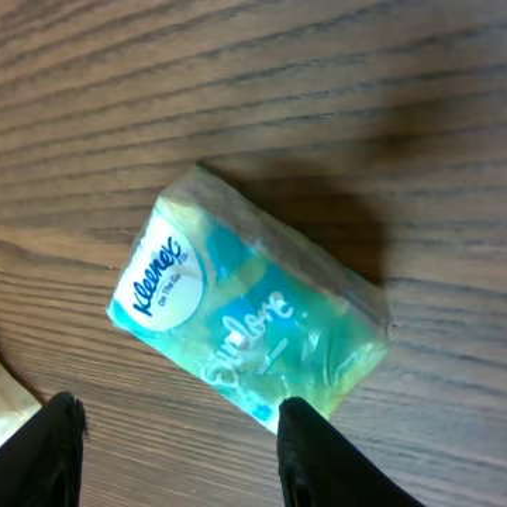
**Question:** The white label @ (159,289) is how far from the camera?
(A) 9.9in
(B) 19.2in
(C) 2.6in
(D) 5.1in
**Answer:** (D)

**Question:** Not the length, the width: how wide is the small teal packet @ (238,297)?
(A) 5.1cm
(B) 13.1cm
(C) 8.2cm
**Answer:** (A)

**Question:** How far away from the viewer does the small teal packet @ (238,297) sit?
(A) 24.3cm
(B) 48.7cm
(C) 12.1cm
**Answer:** (C)

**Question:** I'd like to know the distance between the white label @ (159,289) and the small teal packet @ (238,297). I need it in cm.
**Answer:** 2.3cm

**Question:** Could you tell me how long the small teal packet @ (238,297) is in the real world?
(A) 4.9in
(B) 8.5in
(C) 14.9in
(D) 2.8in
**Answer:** (D)

